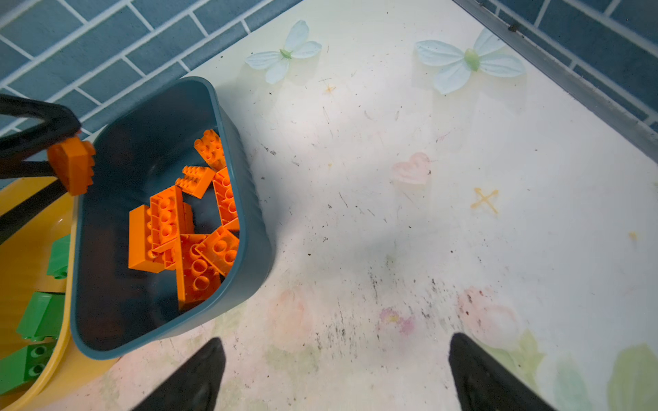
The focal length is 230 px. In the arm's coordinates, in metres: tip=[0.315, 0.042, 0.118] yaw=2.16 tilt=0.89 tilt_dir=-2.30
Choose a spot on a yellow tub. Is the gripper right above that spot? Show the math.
Yellow tub: at (72, 370)
Spot straight below the gripper: (370, 331)
Offset right in the picture ≈ -0.239 m
Offset up in the picture ≈ -0.027 m
Picture right, in the arm's axes = (cos(yaw), sin(yaw)) = (cos(2.16), sin(2.16)) = (-0.556, 0.831)
Picture up, in the arm's axes = (-sin(yaw), cos(yaw)) = (-0.831, -0.556)
Move = offset right × picture right + offset up × picture up = -0.239 × (-0.556, 0.831) + (-0.027) × (-0.831, -0.556) = (0.155, -0.184) m
New position = tip + move = (0.315, 0.042) + (0.155, -0.184) = (0.470, -0.142) m
Length of the move = √(0.155² + (-0.184)²) = 0.241 m
Lined up (within 0.02 m)? 0.241 ≥ 0.02, so no
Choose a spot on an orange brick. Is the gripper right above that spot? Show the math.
Orange brick: at (197, 178)
Spot straight below the gripper: (370, 331)
Offset right in the picture ≈ -0.174 m
Offset up in the picture ≈ 0.141 m
Picture right, in the arm's axes = (cos(yaw), sin(yaw)) = (cos(2.16), sin(2.16)) = (-0.556, 0.831)
Picture up, in the arm's axes = (-sin(yaw), cos(yaw)) = (-0.831, -0.556)
Move = offset right × picture right + offset up × picture up = -0.174 × (-0.556, 0.831) + 0.141 × (-0.831, -0.556) = (-0.020, -0.223) m
New position = tip + move = (0.315, 0.042) + (-0.020, -0.223) = (0.295, -0.181) m
Length of the move = √((-0.020)² + (-0.223)²) = 0.224 m
Lined up (within 0.02 m)? 0.224 ≥ 0.02, so no
